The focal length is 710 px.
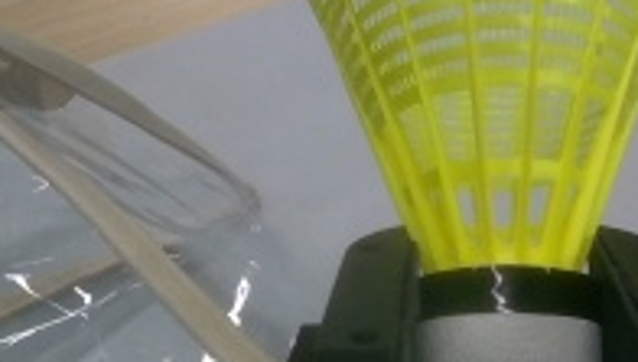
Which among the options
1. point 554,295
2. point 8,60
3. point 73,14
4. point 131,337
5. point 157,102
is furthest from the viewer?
point 73,14

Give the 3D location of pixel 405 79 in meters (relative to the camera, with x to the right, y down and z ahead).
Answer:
(0.012, -0.013, 0.095)

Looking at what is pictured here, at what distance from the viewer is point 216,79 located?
1.411 feet

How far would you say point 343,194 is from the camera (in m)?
0.395

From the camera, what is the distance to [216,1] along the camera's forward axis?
1.587 ft

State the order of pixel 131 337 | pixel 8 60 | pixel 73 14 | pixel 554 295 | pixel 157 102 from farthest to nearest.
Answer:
pixel 73 14, pixel 157 102, pixel 131 337, pixel 8 60, pixel 554 295

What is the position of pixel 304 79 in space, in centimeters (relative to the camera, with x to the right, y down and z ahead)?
(-0.7, -5.9, 43.2)

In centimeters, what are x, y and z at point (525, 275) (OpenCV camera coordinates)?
(2.6, 1.2, 8.7)

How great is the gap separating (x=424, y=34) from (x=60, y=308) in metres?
0.307

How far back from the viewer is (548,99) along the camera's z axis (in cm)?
8.9

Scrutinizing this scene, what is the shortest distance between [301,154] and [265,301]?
90 millimetres

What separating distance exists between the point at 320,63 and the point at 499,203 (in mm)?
355

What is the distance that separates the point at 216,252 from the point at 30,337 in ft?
0.304

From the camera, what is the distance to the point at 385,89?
0.097m

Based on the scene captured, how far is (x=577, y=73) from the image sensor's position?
8.8 cm

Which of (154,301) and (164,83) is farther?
(164,83)

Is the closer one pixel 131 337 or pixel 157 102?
pixel 131 337

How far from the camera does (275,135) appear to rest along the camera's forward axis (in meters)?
0.413

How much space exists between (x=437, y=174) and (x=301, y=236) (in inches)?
11.45

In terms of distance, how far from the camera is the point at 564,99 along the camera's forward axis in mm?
89

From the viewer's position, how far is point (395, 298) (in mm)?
83

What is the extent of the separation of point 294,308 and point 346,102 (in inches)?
5.16

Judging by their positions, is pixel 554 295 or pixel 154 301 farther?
pixel 154 301
